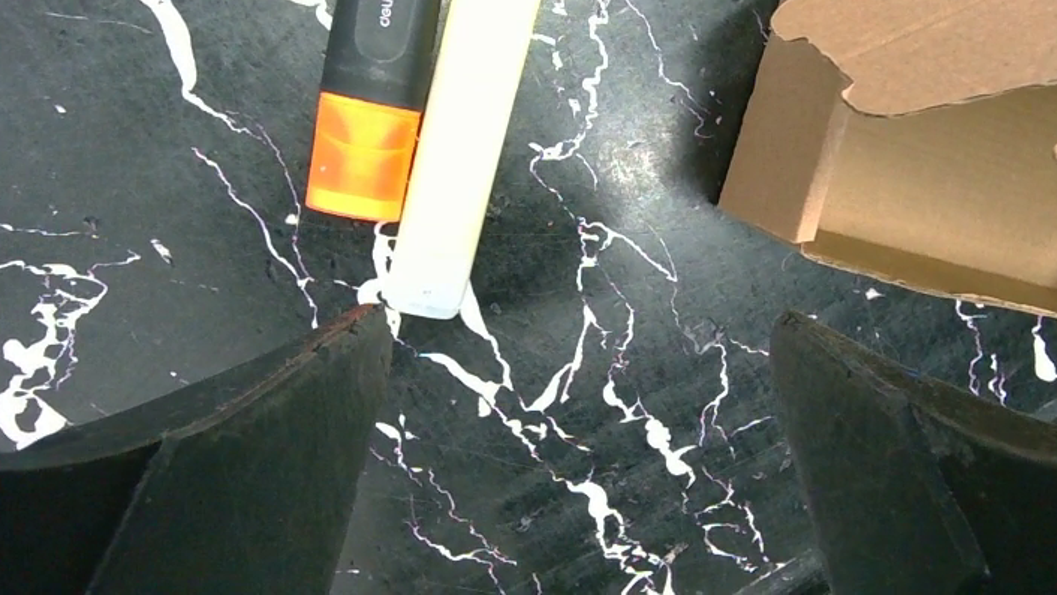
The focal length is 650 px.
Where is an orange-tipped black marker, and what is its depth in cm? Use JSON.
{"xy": [378, 69], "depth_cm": 17.2}
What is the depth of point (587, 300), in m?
0.221
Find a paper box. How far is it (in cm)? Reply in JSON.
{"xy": [985, 153], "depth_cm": 23.9}
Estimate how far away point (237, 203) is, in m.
0.188
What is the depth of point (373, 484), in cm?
22.1
